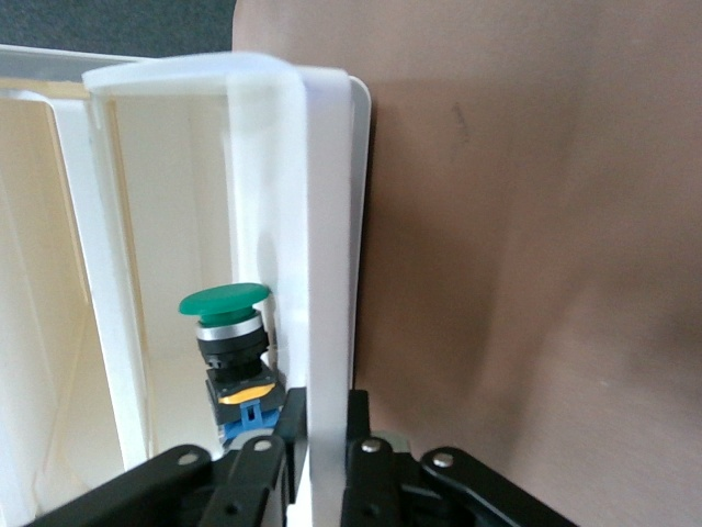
What is the true length of the green-capped button near <225, 304>, not its size in pixels? Use millimeters. Approximately 42 millimeters.
Work out how far the green-capped button near <225, 304> is from the camera's viewpoint. Use millimeters. 206 millimeters or so.
